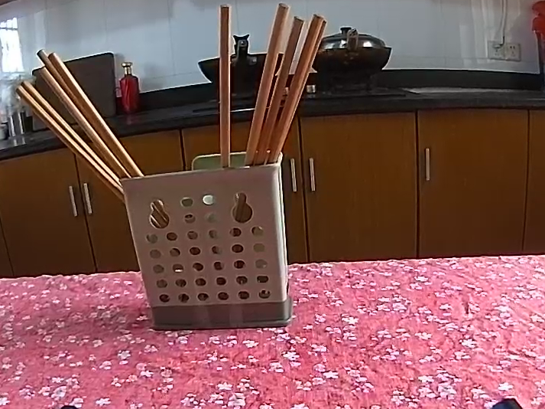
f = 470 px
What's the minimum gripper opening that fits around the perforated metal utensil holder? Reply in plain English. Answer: About 5.1 in.
